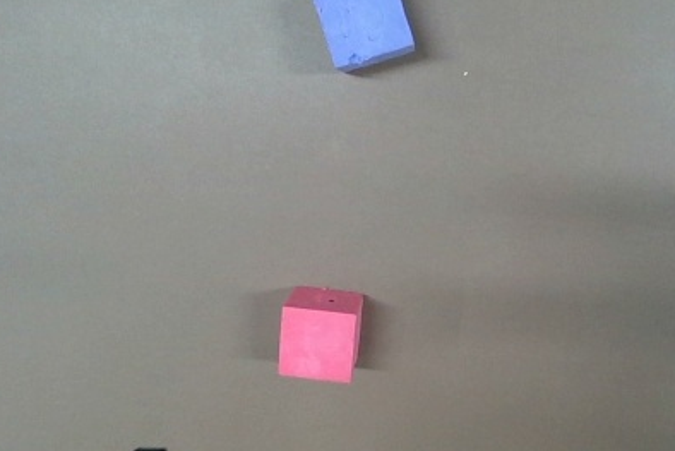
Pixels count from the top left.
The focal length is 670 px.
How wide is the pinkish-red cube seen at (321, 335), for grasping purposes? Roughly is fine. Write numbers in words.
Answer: Six centimetres
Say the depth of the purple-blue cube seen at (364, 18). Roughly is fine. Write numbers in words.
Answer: Forty-eight centimetres
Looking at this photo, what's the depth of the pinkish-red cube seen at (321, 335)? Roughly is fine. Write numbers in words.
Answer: Fifty-three centimetres
